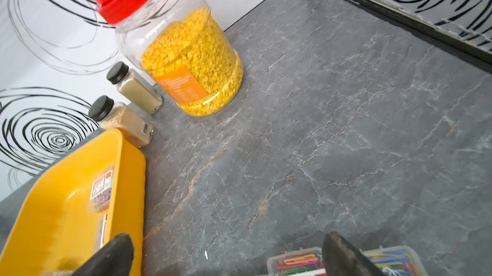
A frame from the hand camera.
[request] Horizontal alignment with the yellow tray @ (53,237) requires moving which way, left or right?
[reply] Left
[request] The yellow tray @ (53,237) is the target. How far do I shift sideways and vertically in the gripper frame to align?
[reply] 32.3 centimeters to the left, then 24.9 centimeters down
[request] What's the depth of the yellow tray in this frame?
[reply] 37.4 centimeters
